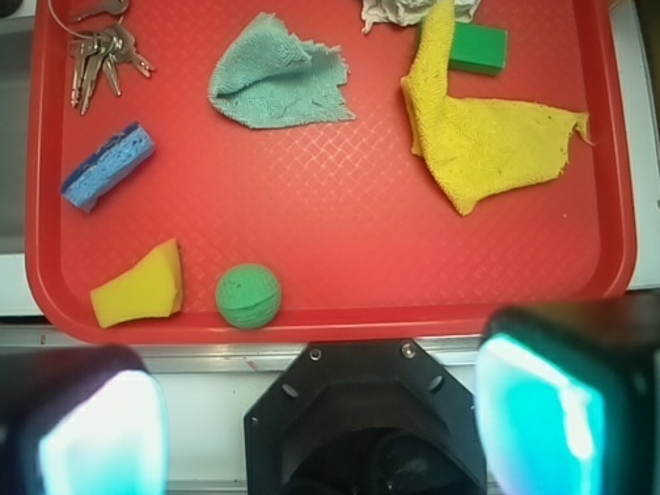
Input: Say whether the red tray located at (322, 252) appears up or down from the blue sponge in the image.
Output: Down
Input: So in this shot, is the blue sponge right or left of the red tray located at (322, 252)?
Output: Left
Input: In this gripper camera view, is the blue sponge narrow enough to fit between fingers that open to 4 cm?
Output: Yes
